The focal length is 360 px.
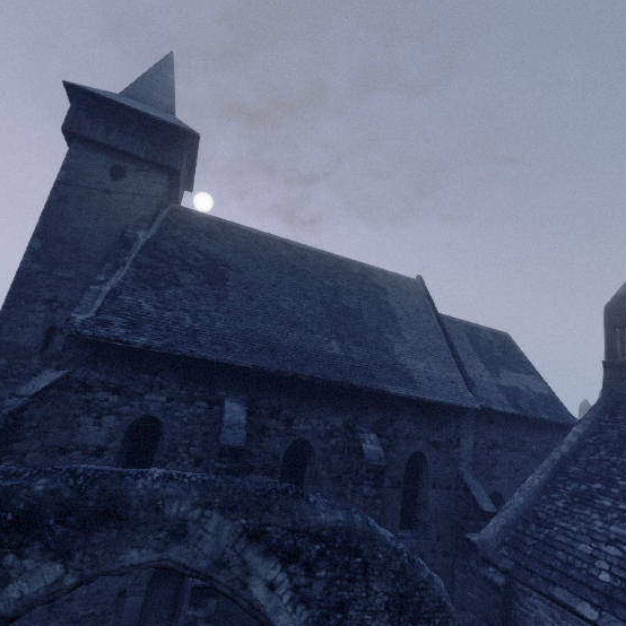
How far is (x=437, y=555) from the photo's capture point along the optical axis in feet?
39.5

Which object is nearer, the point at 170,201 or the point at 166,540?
the point at 166,540

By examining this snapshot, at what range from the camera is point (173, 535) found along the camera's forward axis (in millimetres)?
5861

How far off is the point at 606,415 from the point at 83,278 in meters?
18.8

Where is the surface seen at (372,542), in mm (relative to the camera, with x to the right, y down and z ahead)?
(1106, 4214, 6659)

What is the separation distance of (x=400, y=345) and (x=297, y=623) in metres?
9.78

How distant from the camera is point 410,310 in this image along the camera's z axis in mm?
16445

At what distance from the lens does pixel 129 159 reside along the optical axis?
1329cm

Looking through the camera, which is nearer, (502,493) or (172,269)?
(172,269)

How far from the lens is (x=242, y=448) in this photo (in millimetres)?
9351

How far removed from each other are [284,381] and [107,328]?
499cm

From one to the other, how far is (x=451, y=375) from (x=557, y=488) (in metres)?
4.84

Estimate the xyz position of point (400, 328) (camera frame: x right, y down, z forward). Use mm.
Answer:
(3736, 643, 15112)

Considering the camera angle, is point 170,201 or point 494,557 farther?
point 170,201

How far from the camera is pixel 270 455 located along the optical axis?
10.8 meters

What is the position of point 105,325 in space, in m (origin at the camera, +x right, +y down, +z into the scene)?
(-5.32, 0.33, 9.66)

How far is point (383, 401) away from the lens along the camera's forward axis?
40.4 feet

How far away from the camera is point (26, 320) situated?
11401 millimetres

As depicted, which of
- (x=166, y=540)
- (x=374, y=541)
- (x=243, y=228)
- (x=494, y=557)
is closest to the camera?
(x=166, y=540)

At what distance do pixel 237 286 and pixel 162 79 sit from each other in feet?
32.7

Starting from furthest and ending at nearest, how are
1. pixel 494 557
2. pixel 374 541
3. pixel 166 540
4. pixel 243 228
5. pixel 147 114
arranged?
pixel 243 228 > pixel 147 114 > pixel 494 557 > pixel 374 541 > pixel 166 540

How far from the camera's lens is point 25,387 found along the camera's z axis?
890cm

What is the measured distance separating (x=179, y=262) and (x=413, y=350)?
9.37 metres
